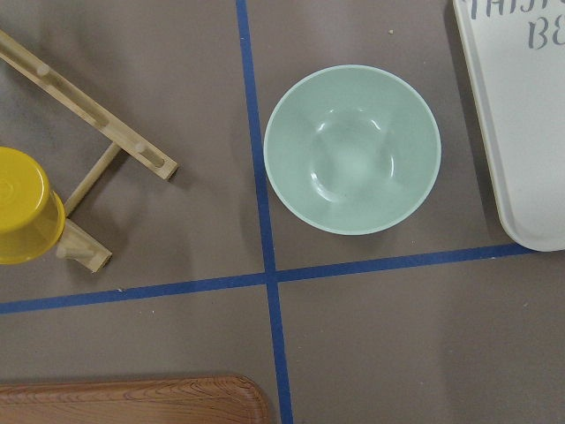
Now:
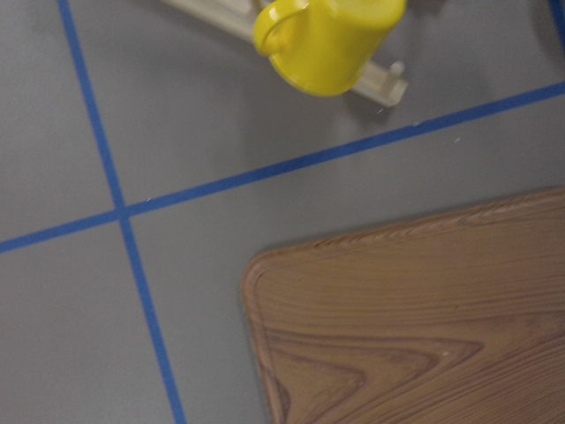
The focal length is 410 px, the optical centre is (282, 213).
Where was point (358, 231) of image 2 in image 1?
[46, 384]
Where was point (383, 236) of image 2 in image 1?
[59, 395]
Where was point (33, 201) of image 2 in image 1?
out of view
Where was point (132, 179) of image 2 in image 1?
out of view
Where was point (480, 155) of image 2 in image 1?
[171, 330]
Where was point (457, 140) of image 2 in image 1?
[154, 311]
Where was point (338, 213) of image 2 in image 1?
[36, 361]
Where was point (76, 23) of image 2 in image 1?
out of view
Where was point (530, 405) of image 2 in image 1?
out of view
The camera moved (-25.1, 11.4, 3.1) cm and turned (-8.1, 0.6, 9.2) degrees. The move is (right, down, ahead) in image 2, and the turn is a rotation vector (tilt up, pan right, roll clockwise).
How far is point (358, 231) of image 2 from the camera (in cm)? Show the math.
Match in image 1: (46, 384)
Lens distortion: small
Corrected for the turn = (46, 384) rotated by (8.1, -0.6, -9.2) degrees = (77, 354)
Disparity in x = 77 - 358 = -281 px
Pixels from centre = 77 - 282 = -205 px
Depth = (focal length * move right - pixels from centre * move ahead) / disparity = (410 * (-25.1) - (-205) * 3.1) / (-281) = (-10291 - (-635.5)) / (-281) = -9655.5 / (-281) = 34.4 cm
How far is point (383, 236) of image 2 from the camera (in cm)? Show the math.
Match in image 1: (59, 395)
Lens distortion: small
Corrected for the turn = (59, 395) rotated by (8.1, -0.6, -9.2) degrees = (92, 361)
Disparity in x = 92 - 383 = -291 px
Pixels from centre = 92 - 282 = -190 px
Depth = (focal length * move right - pixels from centre * move ahead) / disparity = (410 * (-25.1) - (-190) * 3.1) / (-291) = (-10291 - (-589)) / (-291) = -9702 / (-291) = 33.3 cm
